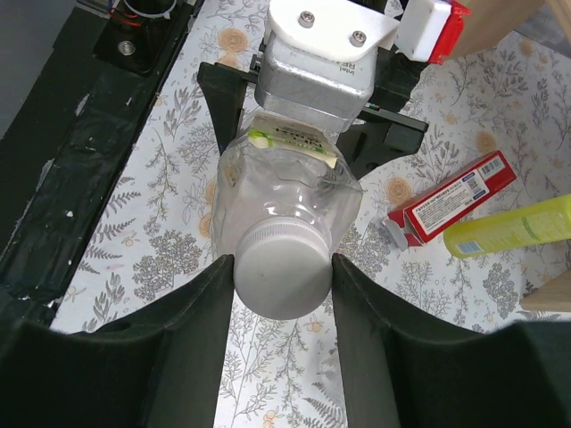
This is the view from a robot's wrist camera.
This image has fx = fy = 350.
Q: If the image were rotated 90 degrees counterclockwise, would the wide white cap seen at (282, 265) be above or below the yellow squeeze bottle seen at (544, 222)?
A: Below
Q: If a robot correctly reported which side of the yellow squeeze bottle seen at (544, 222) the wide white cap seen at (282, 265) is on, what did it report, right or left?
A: Left
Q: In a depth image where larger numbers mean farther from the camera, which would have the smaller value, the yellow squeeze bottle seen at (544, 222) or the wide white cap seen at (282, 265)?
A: The wide white cap
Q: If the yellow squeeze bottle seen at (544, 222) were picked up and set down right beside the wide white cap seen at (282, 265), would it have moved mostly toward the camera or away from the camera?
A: Toward the camera
